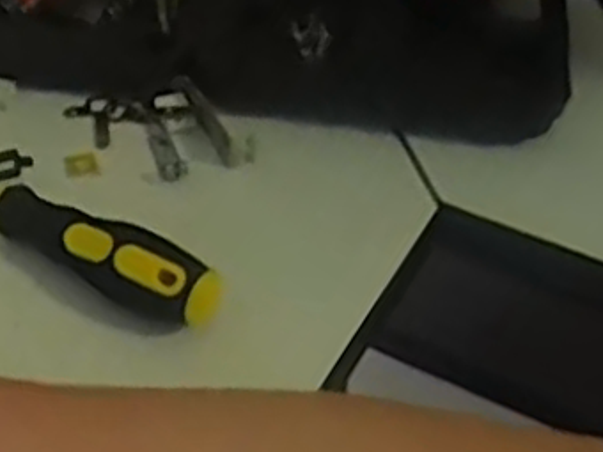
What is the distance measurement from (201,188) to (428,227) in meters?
0.100

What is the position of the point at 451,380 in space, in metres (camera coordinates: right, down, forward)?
(0.080, 0.085, 0.604)

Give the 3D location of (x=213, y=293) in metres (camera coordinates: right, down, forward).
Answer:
(-0.034, 0.026, 0.412)

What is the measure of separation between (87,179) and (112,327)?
0.288ft

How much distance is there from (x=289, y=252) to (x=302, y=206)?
22 mm

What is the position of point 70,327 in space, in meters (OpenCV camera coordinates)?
(-0.092, 0.040, 0.414)

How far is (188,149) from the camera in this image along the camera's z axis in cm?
49.1

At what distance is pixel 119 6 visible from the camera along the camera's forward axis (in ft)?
1.809

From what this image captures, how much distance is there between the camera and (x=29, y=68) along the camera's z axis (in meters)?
0.513

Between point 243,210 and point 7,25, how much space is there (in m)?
0.156

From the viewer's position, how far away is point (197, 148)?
1.613ft

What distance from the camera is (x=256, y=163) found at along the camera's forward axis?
0.483 meters

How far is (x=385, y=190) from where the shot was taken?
0.488 metres

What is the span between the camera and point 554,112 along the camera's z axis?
48.0cm

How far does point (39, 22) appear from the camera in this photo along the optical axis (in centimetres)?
52.1

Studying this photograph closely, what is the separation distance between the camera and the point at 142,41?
0.523 m

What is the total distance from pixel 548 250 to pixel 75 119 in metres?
0.220
